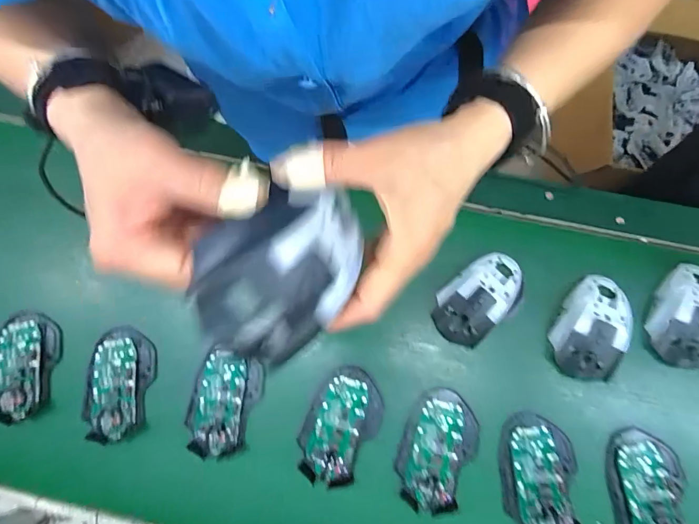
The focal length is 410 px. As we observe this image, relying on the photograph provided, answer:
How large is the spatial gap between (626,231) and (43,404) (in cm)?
68.7

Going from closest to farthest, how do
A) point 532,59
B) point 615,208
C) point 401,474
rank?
point 532,59 < point 401,474 < point 615,208

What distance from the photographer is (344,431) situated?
43.4 centimetres

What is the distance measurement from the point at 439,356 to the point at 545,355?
0.116 metres

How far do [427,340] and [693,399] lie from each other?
0.288 metres

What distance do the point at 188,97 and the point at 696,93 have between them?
1.216 m

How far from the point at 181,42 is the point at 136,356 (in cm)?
36.5

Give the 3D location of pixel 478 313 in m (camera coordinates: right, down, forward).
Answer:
(0.139, 0.053, 0.430)

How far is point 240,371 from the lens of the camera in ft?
1.498

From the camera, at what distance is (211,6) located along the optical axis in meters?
0.197

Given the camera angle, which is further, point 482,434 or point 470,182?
point 482,434

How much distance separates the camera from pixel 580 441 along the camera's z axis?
416 millimetres

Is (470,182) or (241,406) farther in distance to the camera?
(241,406)

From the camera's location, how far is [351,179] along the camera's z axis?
0.673 feet

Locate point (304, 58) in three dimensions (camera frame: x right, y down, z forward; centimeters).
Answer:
(-2.4, -11.3, 22.1)

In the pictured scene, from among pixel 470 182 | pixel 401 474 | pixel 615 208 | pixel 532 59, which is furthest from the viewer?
pixel 615 208

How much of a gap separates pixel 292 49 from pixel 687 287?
0.466m

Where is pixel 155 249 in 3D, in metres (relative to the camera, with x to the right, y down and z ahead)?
(-0.091, -0.007, 0.198)

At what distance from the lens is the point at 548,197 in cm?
48.3

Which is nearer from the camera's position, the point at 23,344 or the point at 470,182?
the point at 470,182

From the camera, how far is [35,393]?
0.470 metres

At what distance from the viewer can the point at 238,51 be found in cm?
22.4

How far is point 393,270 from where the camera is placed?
21.2cm
